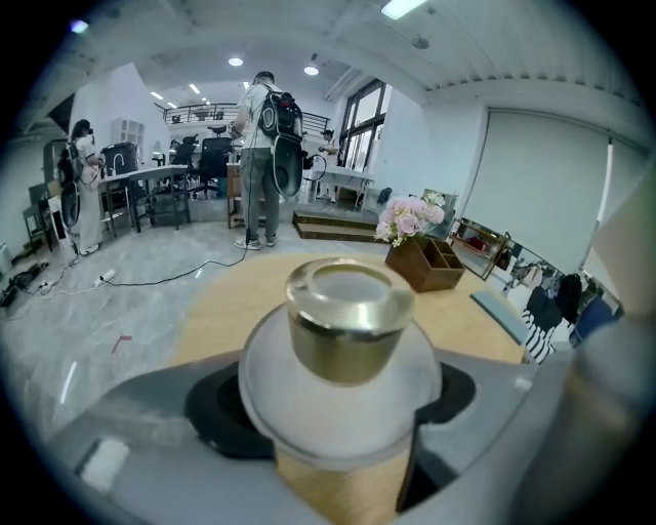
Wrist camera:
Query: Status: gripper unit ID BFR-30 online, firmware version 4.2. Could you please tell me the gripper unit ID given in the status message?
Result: BFR-30
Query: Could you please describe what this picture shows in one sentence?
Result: A wide fisheye view from a gripper shows its jaws around a pale round dish with a gold-coloured cup-like object on it, over a wooden table in a bright workspace where people wearing backpacks stand in the background.
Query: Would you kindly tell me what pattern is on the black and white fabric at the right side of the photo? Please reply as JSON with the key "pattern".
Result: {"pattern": "stripes"}
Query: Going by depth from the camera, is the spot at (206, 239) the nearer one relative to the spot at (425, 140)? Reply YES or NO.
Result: YES.
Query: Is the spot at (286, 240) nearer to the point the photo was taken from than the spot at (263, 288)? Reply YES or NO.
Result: NO.
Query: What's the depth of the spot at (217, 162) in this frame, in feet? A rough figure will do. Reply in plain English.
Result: The camera is 6 feet from the spot at (217, 162).
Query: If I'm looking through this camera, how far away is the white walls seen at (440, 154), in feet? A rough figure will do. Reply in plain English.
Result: It's about 6 feet away.
